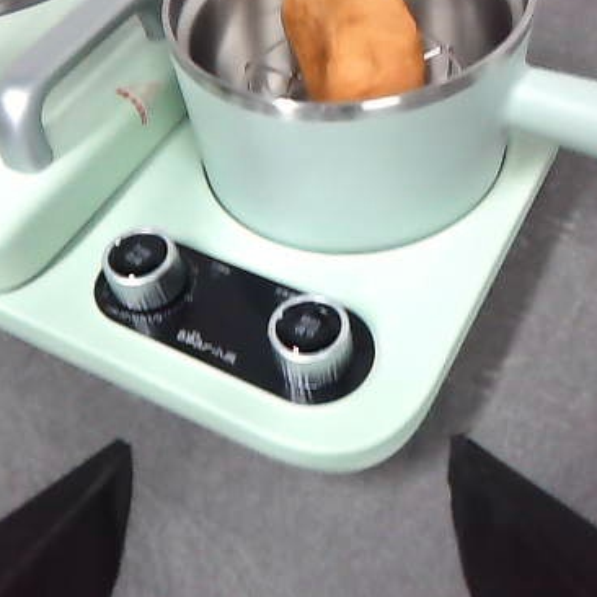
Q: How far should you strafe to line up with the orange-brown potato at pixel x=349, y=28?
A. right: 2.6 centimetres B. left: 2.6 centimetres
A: A.
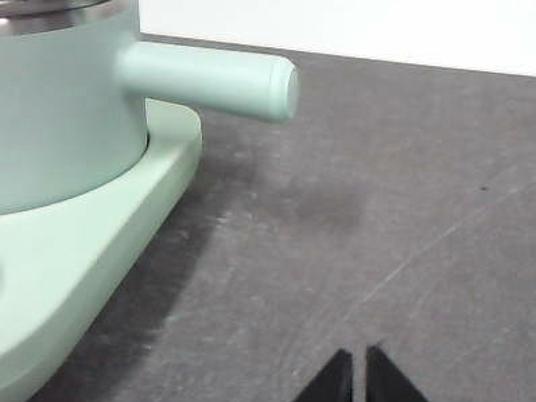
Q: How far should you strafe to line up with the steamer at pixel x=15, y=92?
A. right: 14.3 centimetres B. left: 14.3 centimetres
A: B.
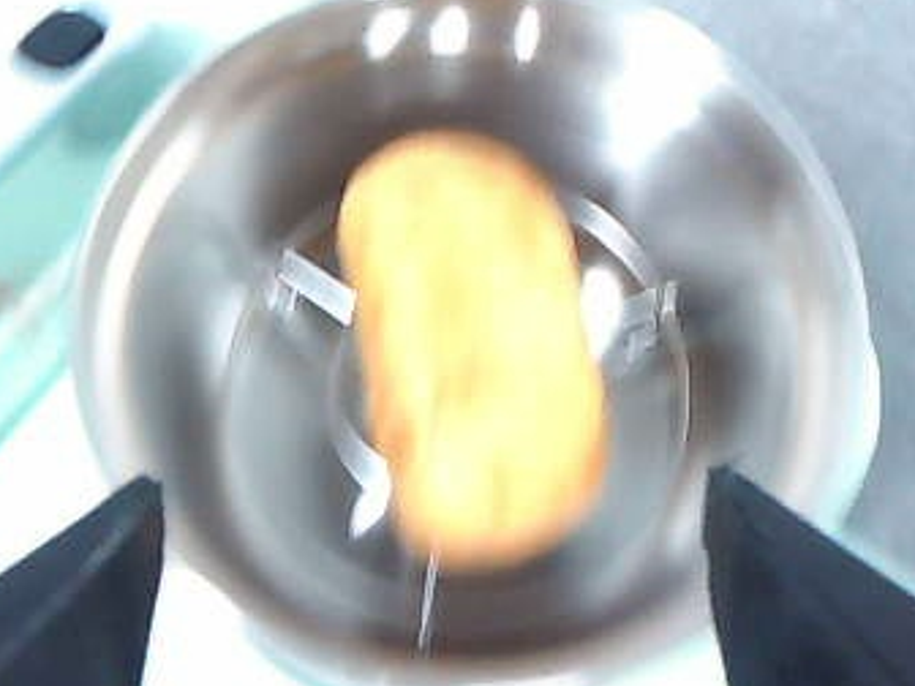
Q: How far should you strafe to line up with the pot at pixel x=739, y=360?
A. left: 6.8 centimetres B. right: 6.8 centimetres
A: B.
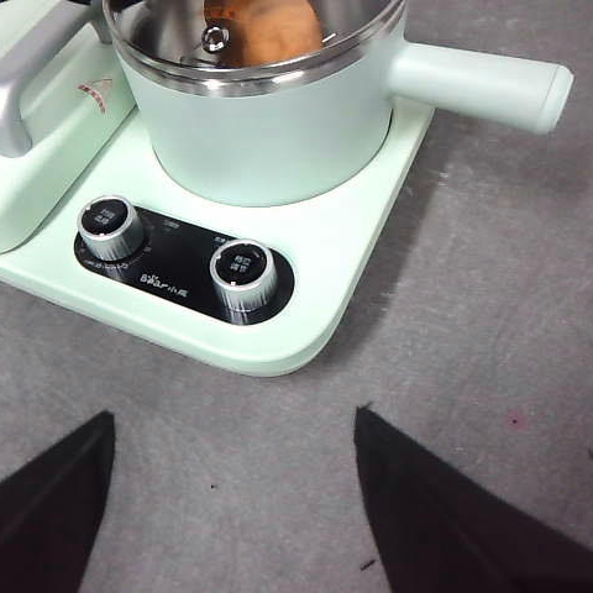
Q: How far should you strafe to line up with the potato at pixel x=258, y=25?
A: Right: 1.4 centimetres
